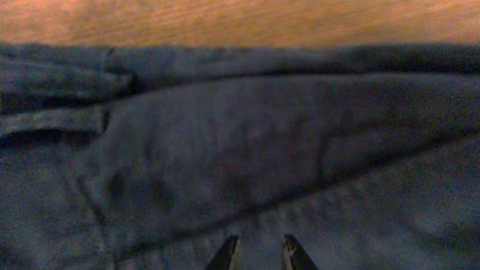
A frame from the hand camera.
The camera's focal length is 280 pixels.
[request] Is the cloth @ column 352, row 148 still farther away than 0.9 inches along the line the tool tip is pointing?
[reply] Yes
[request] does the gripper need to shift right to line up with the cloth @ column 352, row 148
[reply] Yes
